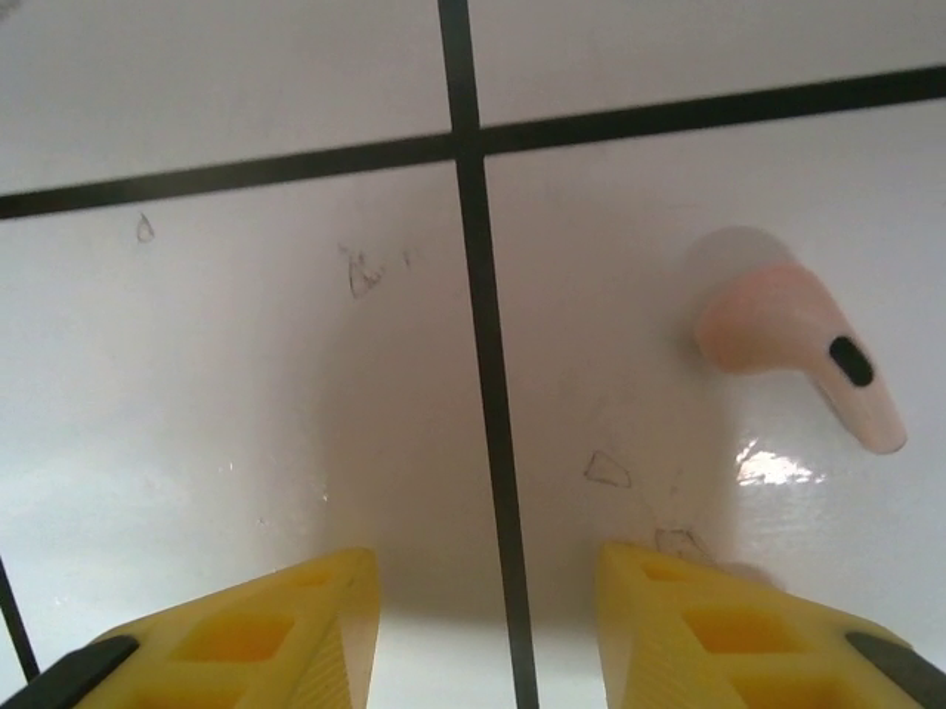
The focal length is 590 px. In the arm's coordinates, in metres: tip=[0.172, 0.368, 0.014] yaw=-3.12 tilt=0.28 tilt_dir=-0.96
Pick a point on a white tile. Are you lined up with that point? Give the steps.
White tile: pixel (609, 251)
Spot straight below the gripper: (488, 562)
Offset right in the image: about 0.018 m
Offset up in the image: about 0.051 m
Image right, in the arm's axes = (cos(yaw), sin(yaw)) = (cos(-3.12), sin(-3.12)) = (-1.000, -0.022)
Image up, in the arm's axes = (-sin(yaw), cos(yaw)) = (0.022, -1.000)
Move = offset right * image right + offset up * image up = 0.018 * (-1.000, -0.022) + 0.051 * (0.022, -1.000) = (-0.017, -0.051) m
Target = tip + move = (0.172, 0.368) + (-0.017, -0.051) = (0.155, 0.317) m
Length of the move = sqrt((-0.017)^2 + (-0.051)^2) = 0.054 m
Lined up (within 0.02 m)? 0.054 >= 0.02, so no
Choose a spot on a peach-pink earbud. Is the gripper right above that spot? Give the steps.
Peach-pink earbud: pixel (776, 318)
Spot straight below the gripper: (488, 562)
Offset right in the image: about 0.038 m
Offset up in the image: about 0.042 m
Image right, in the arm's axes = (cos(yaw), sin(yaw)) = (cos(-3.12), sin(-3.12)) = (-1.000, -0.022)
Image up, in the arm's axes = (-sin(yaw), cos(yaw)) = (0.022, -1.000)
Move = offset right * image right + offset up * image up = 0.038 * (-1.000, -0.022) + 0.042 * (0.022, -1.000) = (-0.037, -0.043) m
Target = tip + move = (0.172, 0.368) + (-0.037, -0.043) = (0.135, 0.325) m
Length of the move = sqrt((-0.037)^2 + (-0.043)^2) = 0.057 m
Lined up (within 0.02 m)? 0.057 >= 0.02, so no
